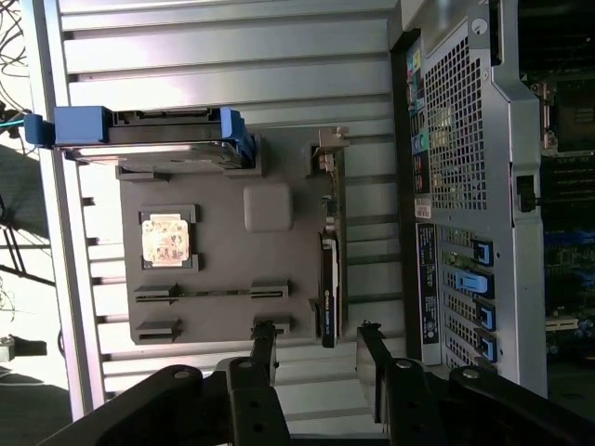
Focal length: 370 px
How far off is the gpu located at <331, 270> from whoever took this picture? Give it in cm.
Roughly 28.6 centimetres

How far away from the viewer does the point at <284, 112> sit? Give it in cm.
Roughly 35.7 centimetres

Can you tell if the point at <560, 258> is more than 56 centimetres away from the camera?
No

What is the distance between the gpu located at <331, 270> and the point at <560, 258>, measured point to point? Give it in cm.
Roughly 23.8 centimetres

